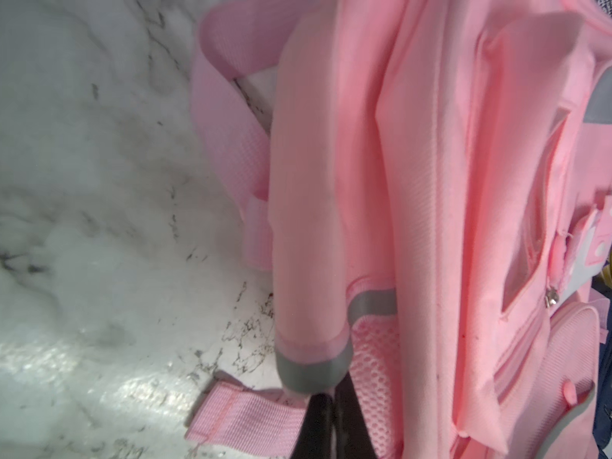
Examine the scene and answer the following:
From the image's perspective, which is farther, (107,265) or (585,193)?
(585,193)

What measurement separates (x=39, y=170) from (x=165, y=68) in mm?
55

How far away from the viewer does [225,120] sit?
11.2cm

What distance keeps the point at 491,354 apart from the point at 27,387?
0.578 feet

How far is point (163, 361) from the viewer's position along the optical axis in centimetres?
11.6

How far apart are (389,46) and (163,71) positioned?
0.086m

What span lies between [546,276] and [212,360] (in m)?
0.199

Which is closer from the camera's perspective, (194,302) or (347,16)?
(347,16)

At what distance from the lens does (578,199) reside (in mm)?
172

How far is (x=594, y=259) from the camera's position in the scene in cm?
20.9

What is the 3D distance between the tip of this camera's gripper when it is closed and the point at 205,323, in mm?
60

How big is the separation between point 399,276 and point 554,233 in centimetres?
13.7

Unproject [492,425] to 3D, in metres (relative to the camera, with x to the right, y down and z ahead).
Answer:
(0.085, 0.083, 0.110)

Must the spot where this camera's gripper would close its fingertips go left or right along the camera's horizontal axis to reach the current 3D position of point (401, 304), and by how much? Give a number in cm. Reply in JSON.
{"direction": "right", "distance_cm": 2.5}

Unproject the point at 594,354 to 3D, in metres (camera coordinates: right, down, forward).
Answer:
(0.270, 0.109, 0.219)

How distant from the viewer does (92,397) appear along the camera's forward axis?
106 mm

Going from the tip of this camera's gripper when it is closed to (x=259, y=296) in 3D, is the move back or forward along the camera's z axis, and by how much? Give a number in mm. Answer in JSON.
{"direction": "forward", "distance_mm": 38}

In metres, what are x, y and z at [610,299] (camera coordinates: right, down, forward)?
(0.420, 0.090, 0.322)

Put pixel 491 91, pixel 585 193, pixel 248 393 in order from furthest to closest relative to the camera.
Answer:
1. pixel 585 193
2. pixel 248 393
3. pixel 491 91

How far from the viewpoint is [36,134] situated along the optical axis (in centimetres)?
9.2

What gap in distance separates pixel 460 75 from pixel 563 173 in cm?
12.0

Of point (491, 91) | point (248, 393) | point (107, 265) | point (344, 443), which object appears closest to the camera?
point (344, 443)

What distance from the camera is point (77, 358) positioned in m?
0.103

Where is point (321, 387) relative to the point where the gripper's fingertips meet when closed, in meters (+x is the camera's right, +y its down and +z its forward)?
(-0.002, -0.007, -0.019)

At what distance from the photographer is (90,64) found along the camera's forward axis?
0.315 ft

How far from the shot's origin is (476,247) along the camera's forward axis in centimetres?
9.2

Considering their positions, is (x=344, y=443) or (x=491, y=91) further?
(x=491, y=91)
